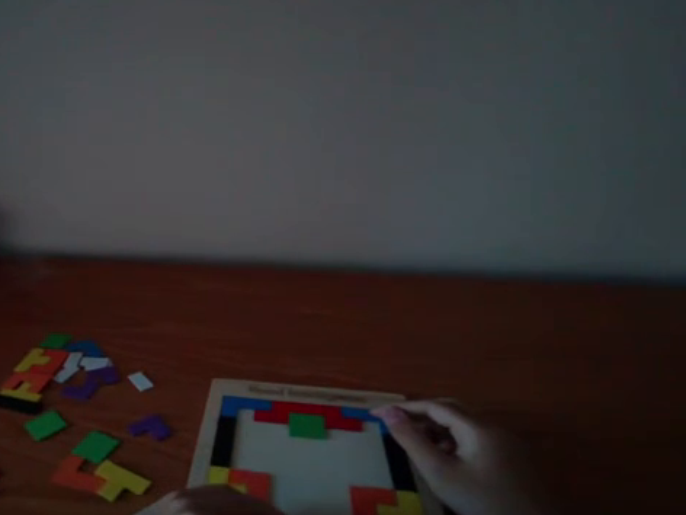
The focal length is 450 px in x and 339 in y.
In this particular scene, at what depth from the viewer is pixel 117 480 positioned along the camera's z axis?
0.292 metres

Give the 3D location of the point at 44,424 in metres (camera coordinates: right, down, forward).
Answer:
(-0.254, 0.197, 0.326)

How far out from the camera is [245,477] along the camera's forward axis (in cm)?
32.1

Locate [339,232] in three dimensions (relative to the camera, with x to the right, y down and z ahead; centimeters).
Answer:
(-1.1, -5.4, 80.5)

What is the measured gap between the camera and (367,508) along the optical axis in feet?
1.062

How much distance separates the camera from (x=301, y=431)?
0.378 metres

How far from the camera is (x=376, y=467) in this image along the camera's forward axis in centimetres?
36.1

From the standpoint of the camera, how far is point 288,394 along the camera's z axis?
41.5 cm

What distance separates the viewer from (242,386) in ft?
1.360

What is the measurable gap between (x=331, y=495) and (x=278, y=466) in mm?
45

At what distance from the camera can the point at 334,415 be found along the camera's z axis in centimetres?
40.2

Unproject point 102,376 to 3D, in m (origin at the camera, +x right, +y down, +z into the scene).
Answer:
(-0.235, 0.159, 0.398)

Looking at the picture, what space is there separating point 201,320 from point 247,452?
21.4 cm

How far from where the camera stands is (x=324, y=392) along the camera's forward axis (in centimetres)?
42.6
